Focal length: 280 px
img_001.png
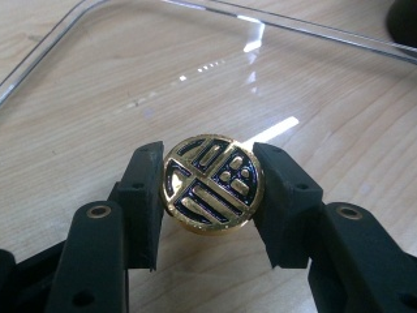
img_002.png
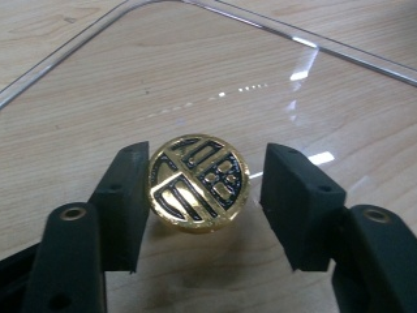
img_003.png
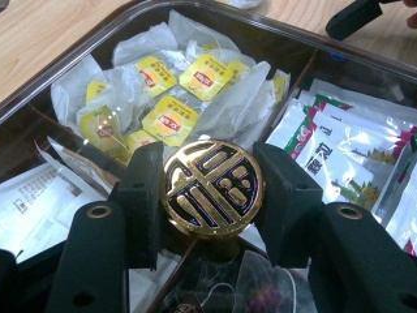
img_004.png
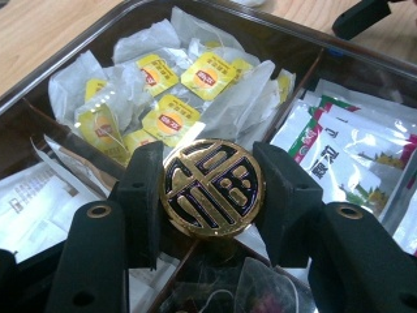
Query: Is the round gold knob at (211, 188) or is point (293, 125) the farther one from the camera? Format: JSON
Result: {"estimate": "point (293, 125)"}
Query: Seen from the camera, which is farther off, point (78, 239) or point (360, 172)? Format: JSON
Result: {"estimate": "point (360, 172)"}
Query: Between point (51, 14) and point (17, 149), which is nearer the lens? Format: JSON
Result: {"estimate": "point (17, 149)"}
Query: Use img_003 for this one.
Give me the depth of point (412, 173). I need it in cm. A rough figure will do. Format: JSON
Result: {"estimate_cm": 13}
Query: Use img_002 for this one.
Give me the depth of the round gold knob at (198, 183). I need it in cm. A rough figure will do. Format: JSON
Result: {"estimate_cm": 9}
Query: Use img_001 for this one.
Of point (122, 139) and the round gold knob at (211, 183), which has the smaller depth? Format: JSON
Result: {"estimate": "round gold knob at (211, 183)"}
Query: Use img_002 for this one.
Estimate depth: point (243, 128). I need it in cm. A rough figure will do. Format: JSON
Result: {"estimate_cm": 14}
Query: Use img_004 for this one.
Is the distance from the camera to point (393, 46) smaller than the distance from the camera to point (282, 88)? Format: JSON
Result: {"estimate": false}
